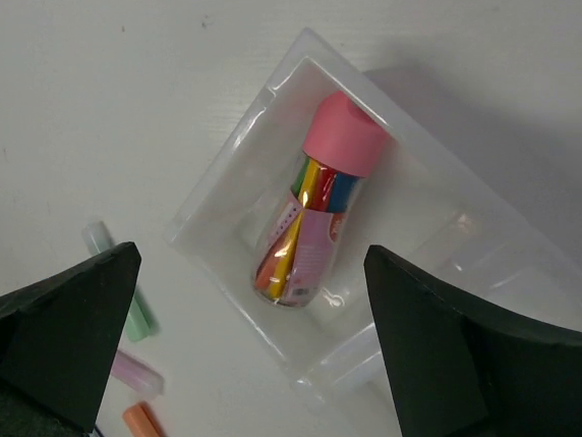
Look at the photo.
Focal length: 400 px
Centering the tool tip on the green marker located at (139, 322) calls for a sideways translation of 11.4 cm left.
The gap from the gripper tips to the pink cap located at (343, 139) is around 9.6 cm.
The along-axis distance from the fingertips to the green marker located at (139, 322) works out to 7.4 cm.
